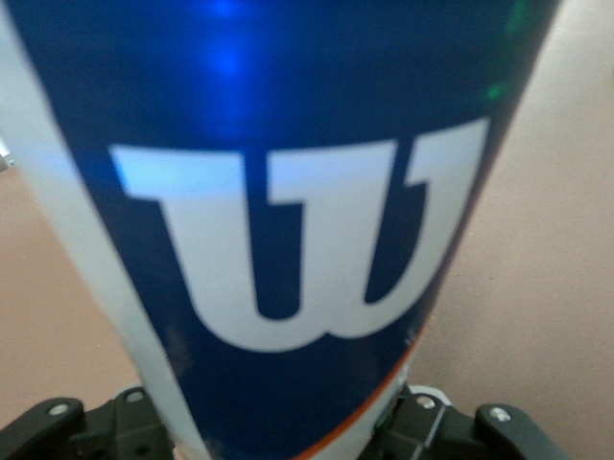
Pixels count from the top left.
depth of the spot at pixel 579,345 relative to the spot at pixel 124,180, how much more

175 millimeters.

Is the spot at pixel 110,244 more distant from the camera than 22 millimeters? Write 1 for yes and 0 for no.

1

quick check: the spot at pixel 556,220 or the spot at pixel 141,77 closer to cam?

The spot at pixel 141,77.

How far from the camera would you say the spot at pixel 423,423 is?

102 millimeters.

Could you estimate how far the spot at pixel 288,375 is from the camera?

64 millimeters.

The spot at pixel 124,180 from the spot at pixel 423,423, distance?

98 millimeters.

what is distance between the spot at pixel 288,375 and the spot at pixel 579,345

232 millimeters.

